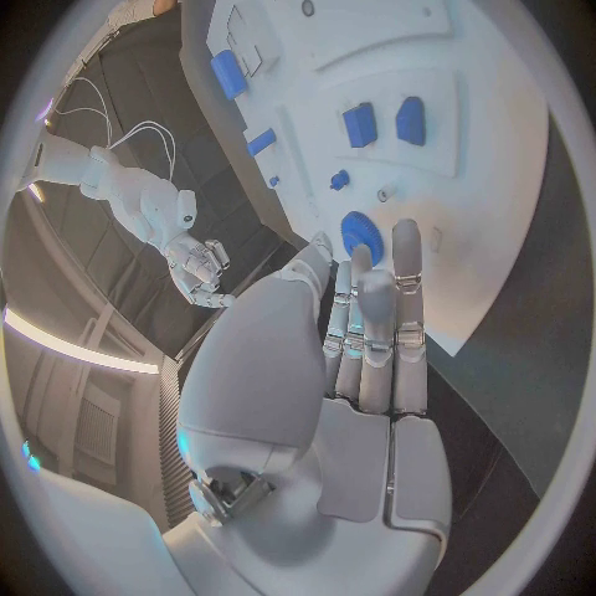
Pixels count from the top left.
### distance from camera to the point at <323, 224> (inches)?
Approximately 9.5 inches.

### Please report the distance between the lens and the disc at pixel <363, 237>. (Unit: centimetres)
It's 16.9 centimetres away.

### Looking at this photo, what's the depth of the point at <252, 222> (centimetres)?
The point at <252, 222> sits about 119.5 centimetres away.

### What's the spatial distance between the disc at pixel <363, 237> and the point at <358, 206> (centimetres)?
They're about 2.7 centimetres apart.

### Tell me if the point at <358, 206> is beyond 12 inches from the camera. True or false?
False.

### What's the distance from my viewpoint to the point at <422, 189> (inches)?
Its depth is about 3.7 inches.

